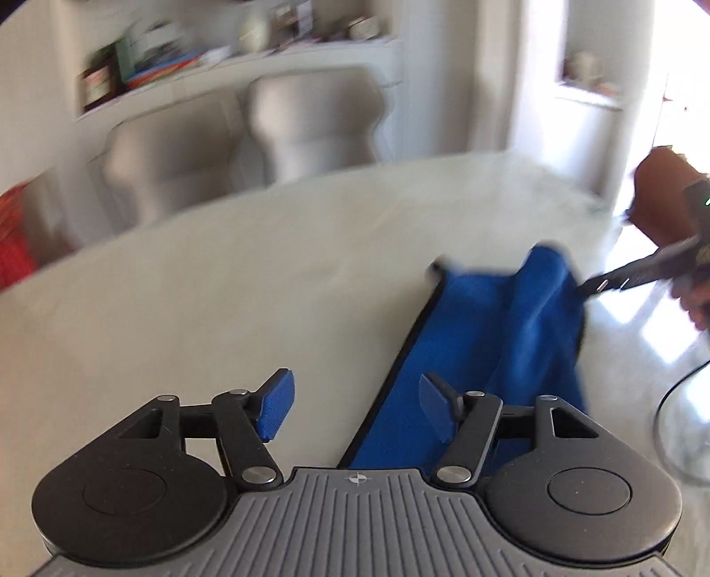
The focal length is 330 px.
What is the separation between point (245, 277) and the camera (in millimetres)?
395

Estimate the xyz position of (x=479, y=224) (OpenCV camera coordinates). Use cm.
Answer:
(17.6, -11.2, 45.6)

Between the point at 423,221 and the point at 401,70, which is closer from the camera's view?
the point at 423,221

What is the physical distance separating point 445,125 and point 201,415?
59.06 inches

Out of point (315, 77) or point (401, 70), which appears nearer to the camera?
point (315, 77)

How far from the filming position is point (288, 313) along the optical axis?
354 millimetres

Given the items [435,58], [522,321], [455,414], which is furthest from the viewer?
[435,58]

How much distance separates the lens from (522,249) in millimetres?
418

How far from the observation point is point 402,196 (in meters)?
0.51

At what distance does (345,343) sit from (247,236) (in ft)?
0.78

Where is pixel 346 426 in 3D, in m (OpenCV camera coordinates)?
(-0.010, 0.105, 0.266)

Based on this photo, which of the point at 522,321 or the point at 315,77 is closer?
the point at 522,321

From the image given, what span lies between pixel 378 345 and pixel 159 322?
25.9 cm

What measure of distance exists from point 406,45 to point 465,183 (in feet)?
2.87

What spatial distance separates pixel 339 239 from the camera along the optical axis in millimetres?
437

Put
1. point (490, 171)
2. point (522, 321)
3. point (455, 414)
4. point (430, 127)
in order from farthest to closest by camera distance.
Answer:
1. point (430, 127)
2. point (490, 171)
3. point (522, 321)
4. point (455, 414)

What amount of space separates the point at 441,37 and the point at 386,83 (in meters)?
0.32

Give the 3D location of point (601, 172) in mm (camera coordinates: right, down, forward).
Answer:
(1672, -883, 1710)

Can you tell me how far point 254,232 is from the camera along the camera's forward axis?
1.503ft

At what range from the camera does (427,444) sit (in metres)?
0.24

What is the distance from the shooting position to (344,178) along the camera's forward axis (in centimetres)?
55.9

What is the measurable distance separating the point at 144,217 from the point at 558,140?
1950mm

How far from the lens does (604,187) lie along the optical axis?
171.1 cm
